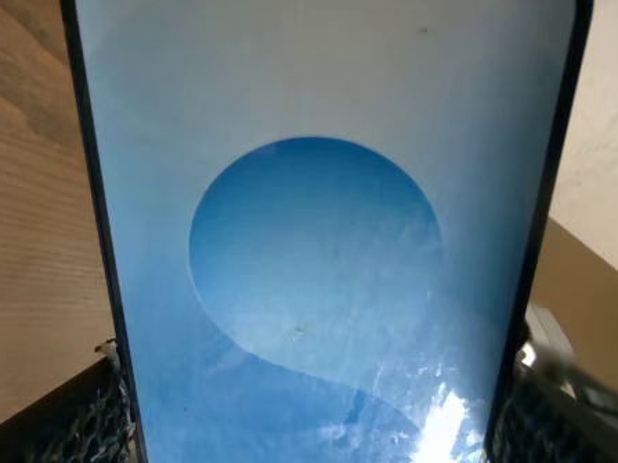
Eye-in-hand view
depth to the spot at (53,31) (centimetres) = 13
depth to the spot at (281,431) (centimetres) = 9
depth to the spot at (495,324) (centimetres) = 8
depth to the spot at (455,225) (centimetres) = 7
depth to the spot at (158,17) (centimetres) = 7
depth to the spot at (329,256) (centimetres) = 8
